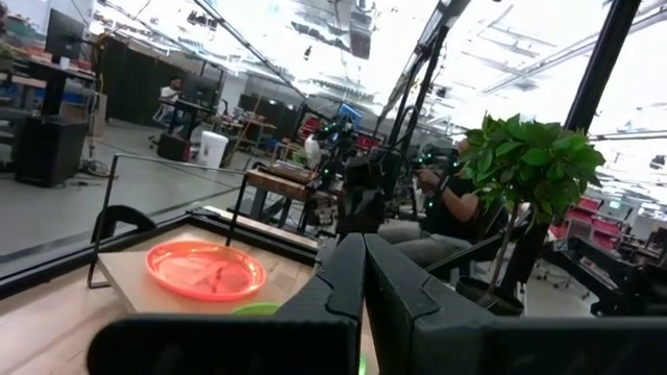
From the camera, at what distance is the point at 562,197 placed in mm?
516

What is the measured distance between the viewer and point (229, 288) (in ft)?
1.510

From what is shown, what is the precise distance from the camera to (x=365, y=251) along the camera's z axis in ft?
0.295

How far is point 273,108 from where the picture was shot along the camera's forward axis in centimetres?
502.2

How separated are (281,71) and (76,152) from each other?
2.772m

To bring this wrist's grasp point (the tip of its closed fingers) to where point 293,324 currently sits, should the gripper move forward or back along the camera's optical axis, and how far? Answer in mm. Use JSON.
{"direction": "back", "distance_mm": 74}

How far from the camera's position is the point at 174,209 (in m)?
3.306

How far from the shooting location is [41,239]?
2.081 m

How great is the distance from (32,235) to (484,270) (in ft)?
8.557

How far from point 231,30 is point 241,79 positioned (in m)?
0.682

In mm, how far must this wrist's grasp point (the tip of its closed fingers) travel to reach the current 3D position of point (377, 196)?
478

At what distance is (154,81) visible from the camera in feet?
16.029

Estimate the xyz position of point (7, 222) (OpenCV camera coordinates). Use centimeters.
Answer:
(-211.7, 21.1, 215.6)

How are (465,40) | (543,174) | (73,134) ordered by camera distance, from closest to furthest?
(543,174), (73,134), (465,40)

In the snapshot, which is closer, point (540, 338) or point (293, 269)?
point (540, 338)

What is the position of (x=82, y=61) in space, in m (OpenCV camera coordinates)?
(-2.779, -1.404, 3.662)

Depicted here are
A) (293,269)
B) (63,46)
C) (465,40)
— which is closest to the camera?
(293,269)

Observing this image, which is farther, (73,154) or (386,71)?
(386,71)

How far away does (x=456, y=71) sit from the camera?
4344 millimetres

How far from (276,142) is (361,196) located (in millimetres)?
4647

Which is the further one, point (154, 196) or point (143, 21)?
point (143, 21)

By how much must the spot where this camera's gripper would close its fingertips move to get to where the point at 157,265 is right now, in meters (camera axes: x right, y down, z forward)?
(-0.248, 0.082, 0.338)

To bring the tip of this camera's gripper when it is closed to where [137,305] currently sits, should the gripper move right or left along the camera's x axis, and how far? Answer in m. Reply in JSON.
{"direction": "left", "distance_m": 0.231}

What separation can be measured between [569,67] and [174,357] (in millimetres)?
4800

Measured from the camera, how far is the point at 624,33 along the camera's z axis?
2.122 ft

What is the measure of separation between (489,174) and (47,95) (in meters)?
4.335

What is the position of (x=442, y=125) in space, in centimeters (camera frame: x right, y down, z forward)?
(143.0, -86.3, 452.3)
